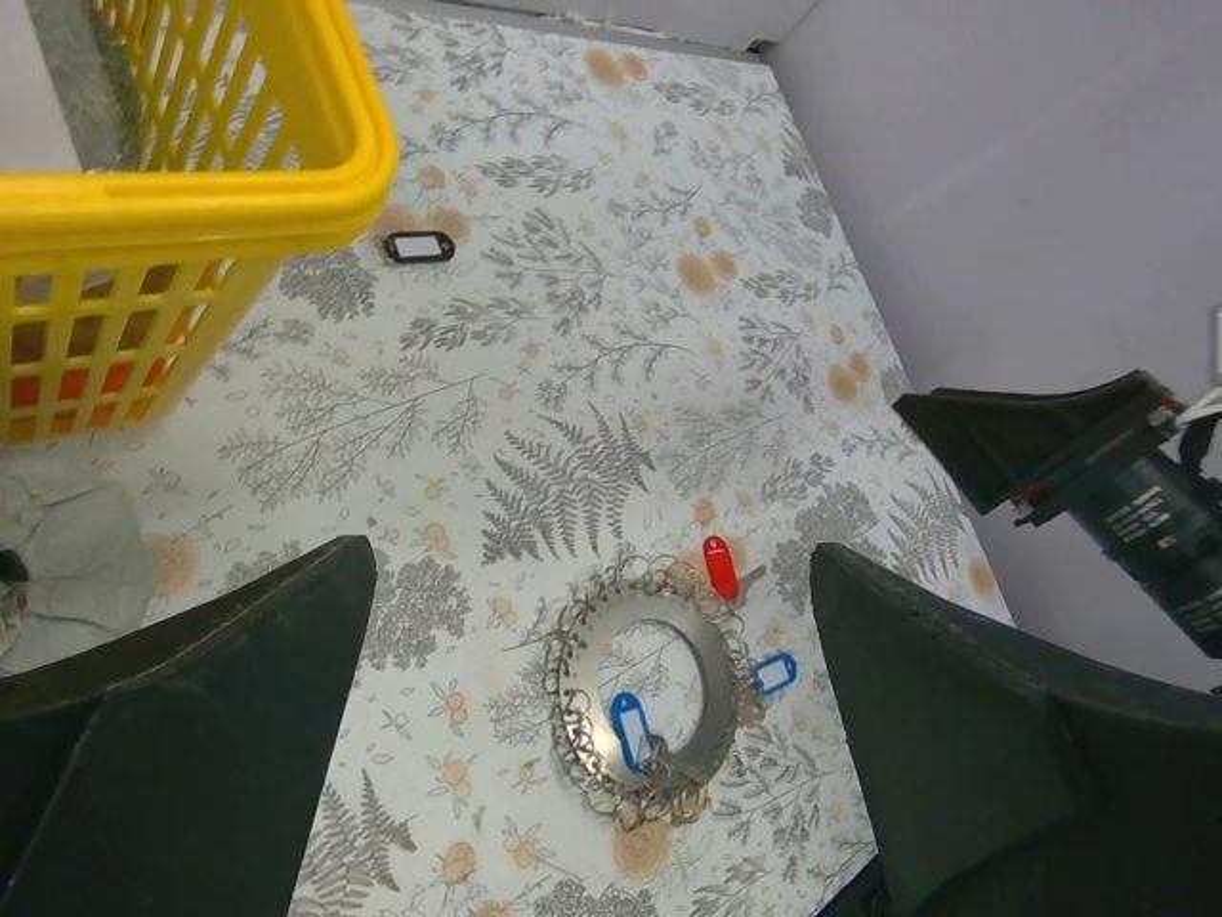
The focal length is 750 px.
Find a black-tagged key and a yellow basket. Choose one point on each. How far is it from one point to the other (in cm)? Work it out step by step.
Black-tagged key: pixel (419, 249), depth ~ 48.7 cm
Yellow basket: pixel (287, 182), depth ~ 18.3 cm
Difference in the image plane ~ 8.1 cm
Depth difference = 48.7 - 18.3 = 30.4 cm
Distance = sqrt(difference in the image plane**2 + depth difference**2) = sqrt(8.1**2 + 30.4**2) = 31.5 cm
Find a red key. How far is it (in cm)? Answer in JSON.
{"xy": [720, 568], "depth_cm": 54.5}
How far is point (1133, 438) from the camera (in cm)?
36.7
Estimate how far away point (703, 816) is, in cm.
47.7
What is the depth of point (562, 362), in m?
0.528
